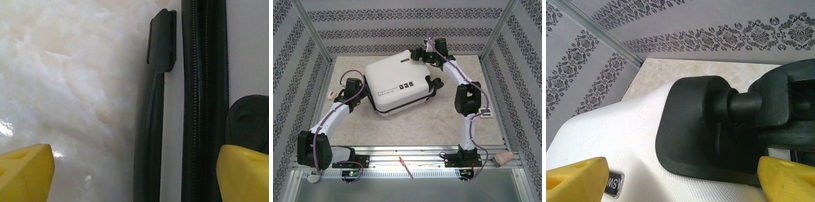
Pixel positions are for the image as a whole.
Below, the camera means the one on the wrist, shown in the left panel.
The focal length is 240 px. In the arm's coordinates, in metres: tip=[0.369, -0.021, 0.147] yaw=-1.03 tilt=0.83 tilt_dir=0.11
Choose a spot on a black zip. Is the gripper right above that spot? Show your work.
Black zip: at (204, 74)
Going straight down, the gripper lands at: (72, 146)
Gap right in the picture ≈ 0.056 m
Gap up in the picture ≈ 0.046 m
Picture right, in the arm's axes = (cos(yaw), sin(yaw)) = (cos(-1.03), sin(-1.03)) = (0.515, -0.857)
Picture up, in the arm's axes = (-sin(yaw), cos(yaw)) = (0.857, 0.515)
Move = gap right × picture right + gap up × picture up = 0.056 × (0.515, -0.857) + 0.046 × (0.857, 0.515) = (0.068, -0.024) m
Goal = tip + move = (0.369, -0.021) + (0.068, -0.024) = (0.437, -0.045) m
Distance to move = √(0.068² + (-0.024)²) = 0.072 m
Lined up (within 0.02 m)? 0.072 ≥ 0.02, so no
